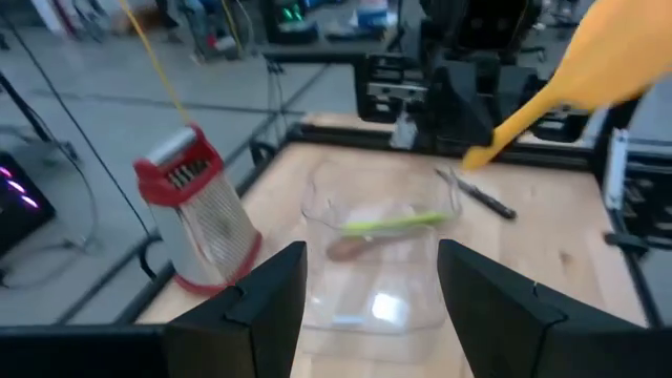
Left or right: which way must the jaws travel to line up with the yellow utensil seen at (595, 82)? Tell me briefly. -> Right, that's it.
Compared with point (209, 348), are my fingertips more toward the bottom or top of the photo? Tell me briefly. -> The fingertips are closer to the top edge than point (209, 348).
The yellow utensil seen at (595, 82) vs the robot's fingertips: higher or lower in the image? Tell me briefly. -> In the image, the yellow utensil seen at (595, 82) appears higher than the robot's fingertips.
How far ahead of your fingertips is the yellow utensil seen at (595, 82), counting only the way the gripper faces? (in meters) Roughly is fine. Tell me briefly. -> Approx. 0.07m.
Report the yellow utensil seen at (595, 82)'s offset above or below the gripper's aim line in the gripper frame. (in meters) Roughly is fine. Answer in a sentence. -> Shift 0.05m up.
